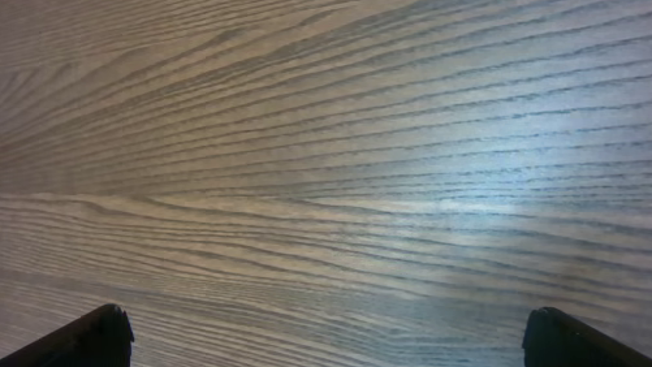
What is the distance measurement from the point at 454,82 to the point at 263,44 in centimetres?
13.3

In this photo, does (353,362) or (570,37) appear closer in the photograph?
(570,37)

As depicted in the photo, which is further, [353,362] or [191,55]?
[191,55]

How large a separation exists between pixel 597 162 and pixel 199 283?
10.08 inches

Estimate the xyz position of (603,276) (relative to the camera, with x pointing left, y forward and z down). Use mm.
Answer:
(-130, 198, 44)

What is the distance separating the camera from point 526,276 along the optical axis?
0.212m

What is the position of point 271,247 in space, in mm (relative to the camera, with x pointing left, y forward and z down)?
(36, 278, 42)

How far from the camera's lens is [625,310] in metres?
0.193

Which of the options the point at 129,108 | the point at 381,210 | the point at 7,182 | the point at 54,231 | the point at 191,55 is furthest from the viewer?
the point at 7,182

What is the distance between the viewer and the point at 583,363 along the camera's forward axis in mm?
74

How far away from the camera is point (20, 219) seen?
1.312 ft

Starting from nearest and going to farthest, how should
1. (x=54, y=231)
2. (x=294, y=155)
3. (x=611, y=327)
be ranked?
(x=611, y=327), (x=294, y=155), (x=54, y=231)

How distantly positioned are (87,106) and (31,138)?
0.083 meters

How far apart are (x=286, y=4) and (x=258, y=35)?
29 millimetres

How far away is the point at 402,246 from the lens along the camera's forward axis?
0.240 m

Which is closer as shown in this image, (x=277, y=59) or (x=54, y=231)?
(x=277, y=59)

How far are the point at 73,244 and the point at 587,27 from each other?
15.88 inches

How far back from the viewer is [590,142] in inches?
7.95

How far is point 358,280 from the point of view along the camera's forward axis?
251mm

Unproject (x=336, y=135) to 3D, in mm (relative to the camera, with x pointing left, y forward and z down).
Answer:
(-6, 261, -29)

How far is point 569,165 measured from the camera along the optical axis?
0.206m

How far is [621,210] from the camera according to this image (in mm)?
196

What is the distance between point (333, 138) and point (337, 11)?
0.081 metres
